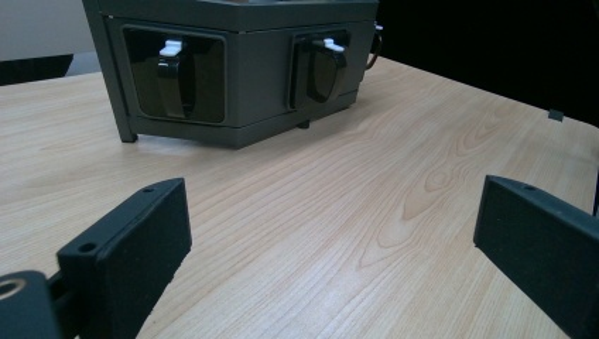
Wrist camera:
Tell me the distance between the camera and the point at (40, 127). [centimetres] Roughly is fine.

About 36 cm

From the camera, how far is the table seen at (396, 184) in centimetres? Roughly is fine.

About 36 cm

What's the depth of the point at (448, 215) in this frame in centimetres? Roughly is fine.

About 32 cm

I'd like the distance from the camera to the point at (180, 116). [centimetres] Roughly is fine.

About 32 cm

